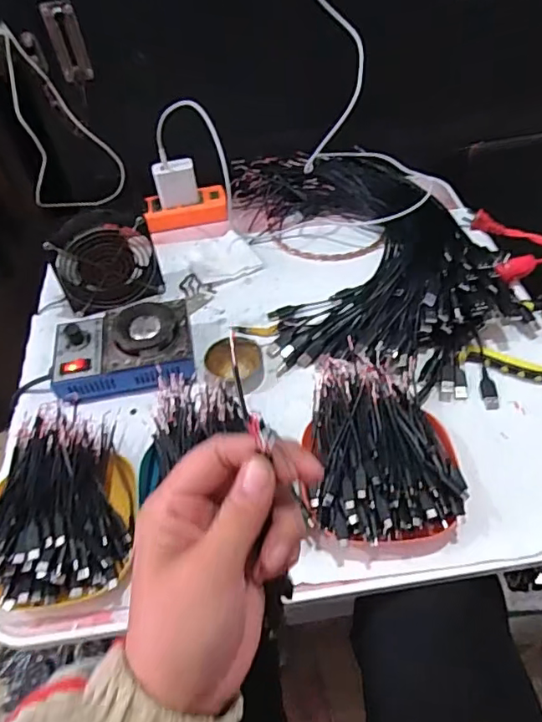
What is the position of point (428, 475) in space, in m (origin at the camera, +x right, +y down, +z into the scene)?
(0.131, 0.095, 0.452)

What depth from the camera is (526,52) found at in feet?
2.31

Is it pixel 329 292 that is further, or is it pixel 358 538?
pixel 329 292

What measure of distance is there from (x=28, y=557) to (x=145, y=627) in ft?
0.77

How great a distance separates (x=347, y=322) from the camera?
0.62 meters

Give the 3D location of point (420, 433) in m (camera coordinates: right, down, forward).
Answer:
(0.133, 0.065, 0.485)

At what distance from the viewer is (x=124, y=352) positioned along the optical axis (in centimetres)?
58.4

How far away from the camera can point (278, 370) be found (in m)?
0.60

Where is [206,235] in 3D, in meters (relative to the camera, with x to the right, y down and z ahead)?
(-0.096, -0.186, 0.800)

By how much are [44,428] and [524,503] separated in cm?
44.6

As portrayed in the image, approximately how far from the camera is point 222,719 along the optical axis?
0.815ft

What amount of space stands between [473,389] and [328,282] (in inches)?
8.93

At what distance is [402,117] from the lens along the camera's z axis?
2.505 ft

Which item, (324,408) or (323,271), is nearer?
(324,408)

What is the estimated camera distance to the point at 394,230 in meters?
0.71

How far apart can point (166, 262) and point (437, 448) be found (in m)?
0.44

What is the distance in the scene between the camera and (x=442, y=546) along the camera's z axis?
0.46 m

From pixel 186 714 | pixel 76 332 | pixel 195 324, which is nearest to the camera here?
pixel 186 714

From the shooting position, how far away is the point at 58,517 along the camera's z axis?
0.44 metres

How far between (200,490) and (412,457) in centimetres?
25.6

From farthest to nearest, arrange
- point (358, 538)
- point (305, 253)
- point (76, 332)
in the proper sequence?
point (305, 253) → point (76, 332) → point (358, 538)

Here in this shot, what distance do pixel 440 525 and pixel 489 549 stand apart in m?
0.05
